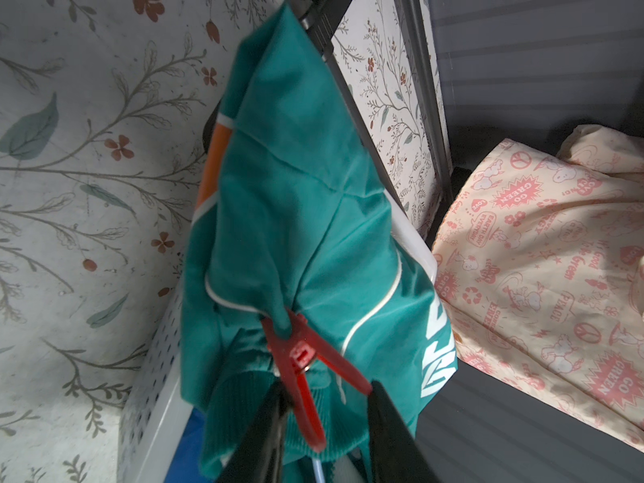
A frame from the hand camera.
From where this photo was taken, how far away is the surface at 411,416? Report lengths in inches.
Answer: around 7 inches
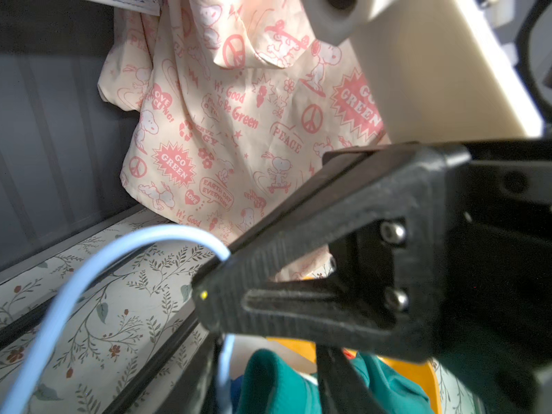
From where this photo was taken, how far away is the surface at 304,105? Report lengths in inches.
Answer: around 11 inches
